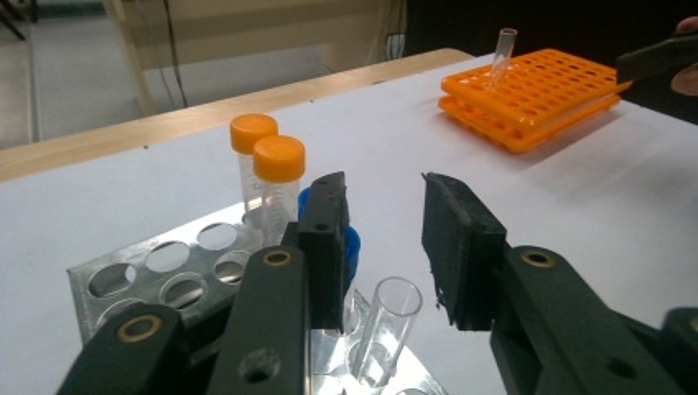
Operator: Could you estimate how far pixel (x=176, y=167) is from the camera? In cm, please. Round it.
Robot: 34 cm
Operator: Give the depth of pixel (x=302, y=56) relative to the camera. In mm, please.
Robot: 2398 mm
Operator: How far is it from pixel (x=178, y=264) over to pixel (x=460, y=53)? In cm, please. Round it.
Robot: 68 cm
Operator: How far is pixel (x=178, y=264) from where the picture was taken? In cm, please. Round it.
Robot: 16 cm
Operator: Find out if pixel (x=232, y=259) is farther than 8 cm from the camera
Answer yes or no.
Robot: yes
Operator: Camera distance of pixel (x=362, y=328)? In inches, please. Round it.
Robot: 6 in
